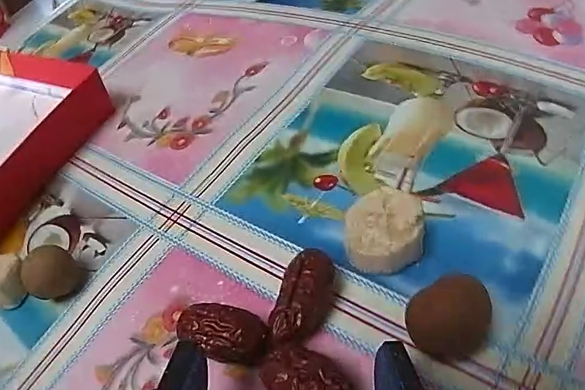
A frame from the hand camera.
Q1. Order the wrinkled dark-red date located at (225,332) and the paler tan round fruit located at (53,272) by distance to the camera: which is closest?
A1. the wrinkled dark-red date

Q2. I'm about to grab the wrinkled dark-red date located at (225,332). How wide is it?
A2. 0.017 metres

Q3. Depth reading at the brown round fruit located at (449,314)?
A3. 0.122 metres

